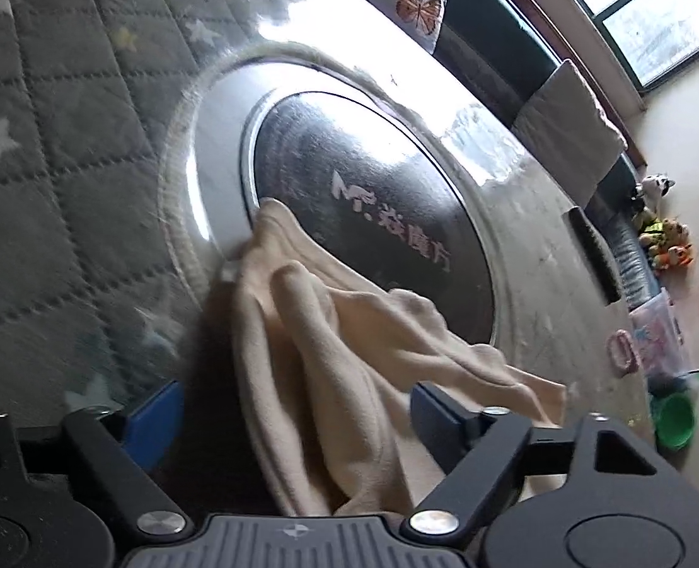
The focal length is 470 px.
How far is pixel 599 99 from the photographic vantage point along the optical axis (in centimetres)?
233.6

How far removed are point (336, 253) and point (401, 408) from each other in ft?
0.333

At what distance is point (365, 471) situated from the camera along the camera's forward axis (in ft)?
0.547

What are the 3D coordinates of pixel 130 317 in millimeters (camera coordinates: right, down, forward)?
(-81, 13, 160)

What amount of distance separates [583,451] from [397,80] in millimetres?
419

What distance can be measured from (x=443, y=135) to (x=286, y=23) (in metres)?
0.188

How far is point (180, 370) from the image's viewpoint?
16.5cm

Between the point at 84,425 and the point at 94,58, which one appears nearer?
the point at 84,425

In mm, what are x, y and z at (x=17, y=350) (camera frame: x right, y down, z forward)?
(-109, 23, 125)

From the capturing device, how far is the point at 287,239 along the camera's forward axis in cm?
21.4

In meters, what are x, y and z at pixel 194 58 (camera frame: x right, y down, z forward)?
(-0.090, -0.135, 0.244)

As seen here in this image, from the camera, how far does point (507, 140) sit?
23.56 inches

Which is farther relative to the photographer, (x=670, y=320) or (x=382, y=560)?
(x=670, y=320)

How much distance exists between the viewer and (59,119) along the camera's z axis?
0.548 feet

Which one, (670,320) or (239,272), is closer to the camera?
(239,272)

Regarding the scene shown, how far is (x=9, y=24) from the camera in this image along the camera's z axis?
16.1 centimetres

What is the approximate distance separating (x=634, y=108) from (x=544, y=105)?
1.400 metres

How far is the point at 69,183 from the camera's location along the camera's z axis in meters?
0.161

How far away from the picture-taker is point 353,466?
0.166 meters

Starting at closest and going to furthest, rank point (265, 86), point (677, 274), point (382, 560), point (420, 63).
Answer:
point (382, 560)
point (265, 86)
point (420, 63)
point (677, 274)

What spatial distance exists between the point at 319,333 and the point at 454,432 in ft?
0.256

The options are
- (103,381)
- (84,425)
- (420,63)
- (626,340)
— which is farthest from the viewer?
(626,340)

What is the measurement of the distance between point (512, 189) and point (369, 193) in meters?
0.277
